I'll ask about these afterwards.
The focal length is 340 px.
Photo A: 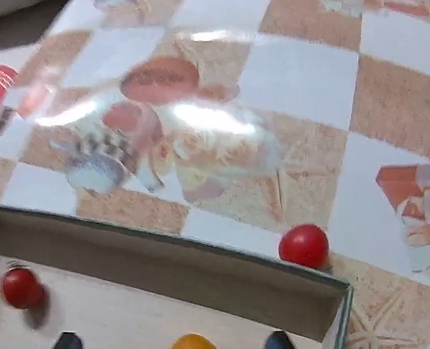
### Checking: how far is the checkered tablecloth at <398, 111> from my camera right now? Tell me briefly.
6.6 inches or so.

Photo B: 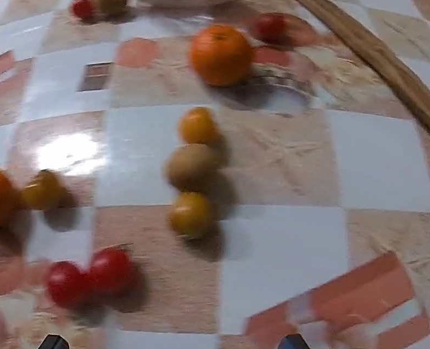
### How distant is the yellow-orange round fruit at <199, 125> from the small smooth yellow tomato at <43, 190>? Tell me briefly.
Around 3.3 inches, point to point.

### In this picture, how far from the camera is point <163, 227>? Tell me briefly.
Looks like 6.4 inches.

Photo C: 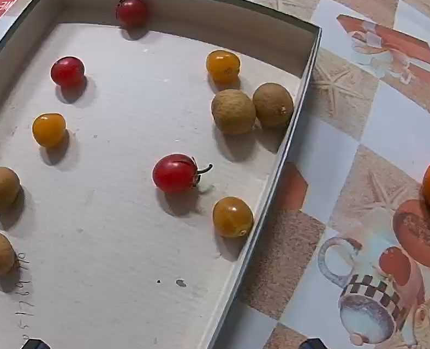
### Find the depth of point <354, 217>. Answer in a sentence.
It's about 7.7 inches away.

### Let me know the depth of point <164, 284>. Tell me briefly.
6.9 inches from the camera.

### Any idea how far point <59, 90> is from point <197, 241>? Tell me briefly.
About 5.7 inches, straight-line.

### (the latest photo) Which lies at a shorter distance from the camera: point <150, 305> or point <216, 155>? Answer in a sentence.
That would be point <150, 305>.

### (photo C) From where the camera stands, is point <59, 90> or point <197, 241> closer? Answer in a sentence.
Point <197, 241> is the nearer one.

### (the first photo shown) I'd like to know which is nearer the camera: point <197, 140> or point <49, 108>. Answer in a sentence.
Pretty sure it's point <197, 140>.

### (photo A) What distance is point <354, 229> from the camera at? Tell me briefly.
Around 5.7 inches.

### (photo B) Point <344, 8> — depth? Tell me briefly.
Approximately 9.8 inches.

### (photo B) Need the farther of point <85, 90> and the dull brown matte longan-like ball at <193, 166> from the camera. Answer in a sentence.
Point <85, 90> is further away.

